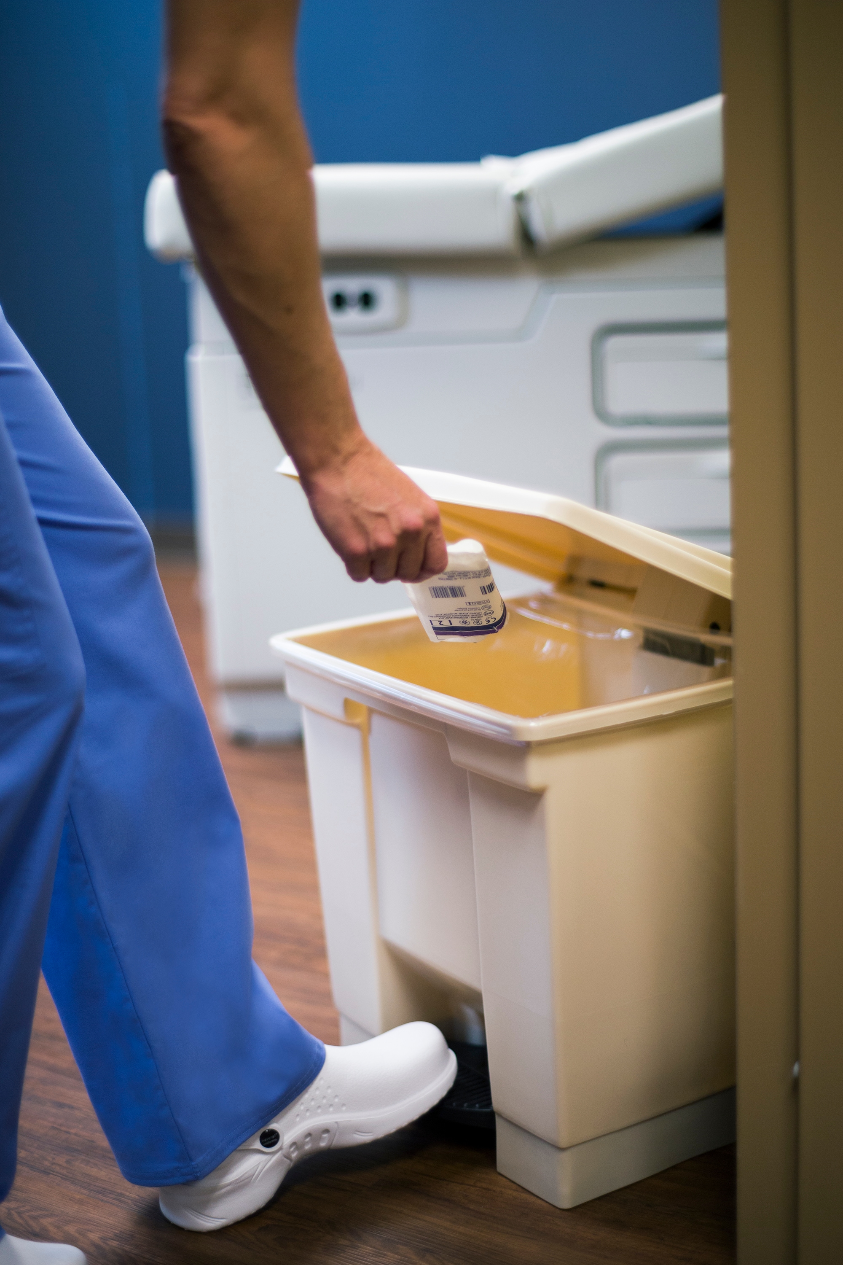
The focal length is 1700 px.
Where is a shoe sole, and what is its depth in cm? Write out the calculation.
Location: (302, 1149)
Opposite edges: (176, 1225), (454, 1075)
Span in the image = √((454 - 176)² + (1225 - 1075)²) = 316 px
Physical span ≈ 26.7 cm
Depth = focal length × physical span / span in the image = 1700 × 26.7 / 316 = 143.6 cm
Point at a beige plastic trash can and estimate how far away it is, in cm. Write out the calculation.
Location: (541, 835)
Opposite edges: (495, 486), (591, 1194)
Span in the image = √((591 - 495)² + (1194 - 486)²) = 714 px
Physical span ≈ 60.0 cm
Depth = focal length × physical span / span in the image = 1700 × 60.0 / 714 = 142.9 cm
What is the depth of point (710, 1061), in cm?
145.5
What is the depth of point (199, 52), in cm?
109.1
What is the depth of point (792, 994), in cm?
123.4
